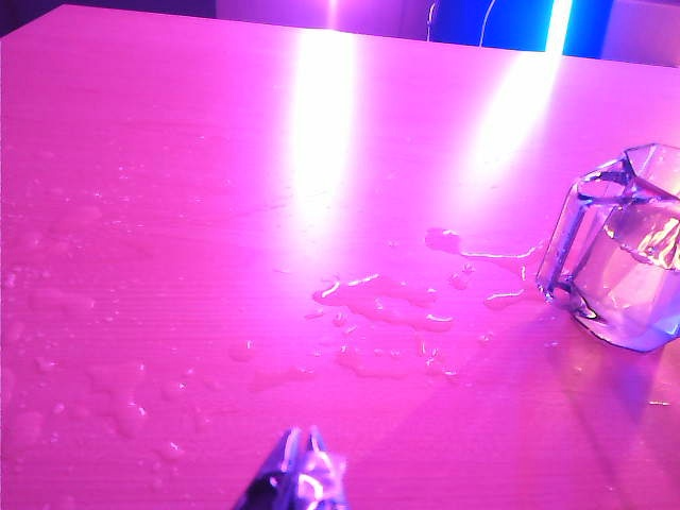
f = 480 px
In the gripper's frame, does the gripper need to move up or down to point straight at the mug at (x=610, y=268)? down
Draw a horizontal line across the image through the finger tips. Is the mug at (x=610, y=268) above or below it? above
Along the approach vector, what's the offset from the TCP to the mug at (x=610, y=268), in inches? 6.8
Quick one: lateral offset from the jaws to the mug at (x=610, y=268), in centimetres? right 15.5
